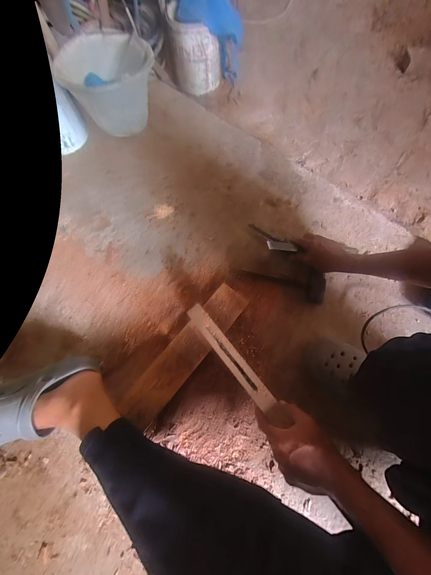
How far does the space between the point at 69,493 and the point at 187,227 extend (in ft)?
2.153

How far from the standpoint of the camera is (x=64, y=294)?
0.591m

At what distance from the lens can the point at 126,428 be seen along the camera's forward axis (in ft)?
1.288

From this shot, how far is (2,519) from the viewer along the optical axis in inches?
17.53

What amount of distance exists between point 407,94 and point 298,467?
1305mm

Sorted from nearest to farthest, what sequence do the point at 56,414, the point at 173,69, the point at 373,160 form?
1. the point at 56,414
2. the point at 373,160
3. the point at 173,69

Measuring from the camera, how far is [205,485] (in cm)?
31.7

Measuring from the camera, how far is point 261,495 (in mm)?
326

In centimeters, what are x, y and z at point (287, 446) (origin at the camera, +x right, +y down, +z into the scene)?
(10.7, 23.9, 33.5)

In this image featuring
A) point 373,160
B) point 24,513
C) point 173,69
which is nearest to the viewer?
point 24,513

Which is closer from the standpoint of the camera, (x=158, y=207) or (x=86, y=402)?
(x=86, y=402)

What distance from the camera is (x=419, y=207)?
70.2cm

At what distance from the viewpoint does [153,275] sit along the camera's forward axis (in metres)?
0.596

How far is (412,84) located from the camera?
884mm

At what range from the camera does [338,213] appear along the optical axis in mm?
640

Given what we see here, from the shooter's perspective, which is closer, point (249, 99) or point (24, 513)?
point (24, 513)

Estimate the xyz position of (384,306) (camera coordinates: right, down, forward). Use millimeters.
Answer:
(425, 49, 561)

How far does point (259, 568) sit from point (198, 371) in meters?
0.301

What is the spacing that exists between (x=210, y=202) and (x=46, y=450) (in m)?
0.721

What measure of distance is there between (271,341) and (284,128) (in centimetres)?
78.1

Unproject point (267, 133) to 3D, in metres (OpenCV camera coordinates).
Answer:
(0.187, -0.552, 0.800)

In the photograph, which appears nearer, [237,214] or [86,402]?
[86,402]

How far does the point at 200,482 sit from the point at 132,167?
2.623 ft
